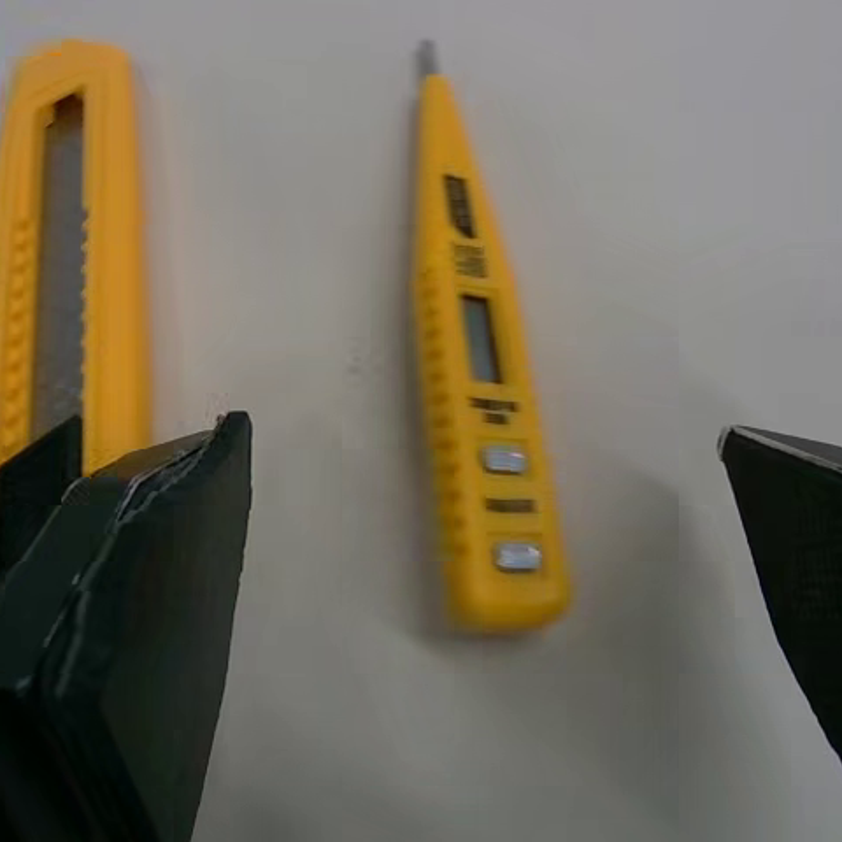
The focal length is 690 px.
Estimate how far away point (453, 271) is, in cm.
12.2
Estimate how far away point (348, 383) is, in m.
0.12
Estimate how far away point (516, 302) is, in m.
0.12
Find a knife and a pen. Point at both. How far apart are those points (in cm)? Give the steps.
Knife: pixel (51, 299), depth: about 12.7 cm
Pen: pixel (479, 385), depth: about 11.2 cm
Offset across the image: about 8.0 cm
Depth offset = 12.7 - 11.2 = 1.5 cm
Straight-line distance = sqrt(offset across the image^2 + depth offset^2) = sqrt(8.0^2 + 1.5^2) = 8.1 cm
